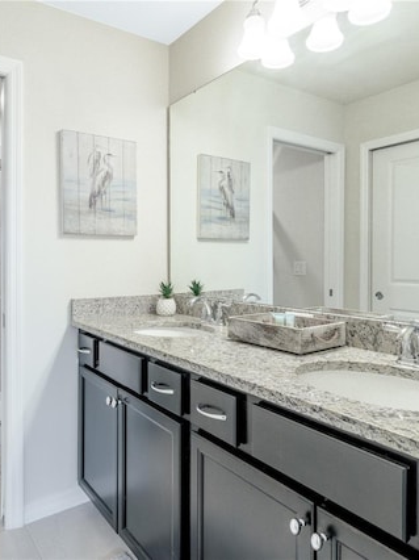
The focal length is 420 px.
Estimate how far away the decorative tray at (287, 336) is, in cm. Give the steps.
Endpoints: (226, 326), (346, 337)
Real size ≈ 40.1 cm
Size in pixels = √((346 - 226)² + (337 - 326)²) = 121 px
Depth = focal length × real size / size in pixels = 420 × 40.1 / 121 = 139.2 cm
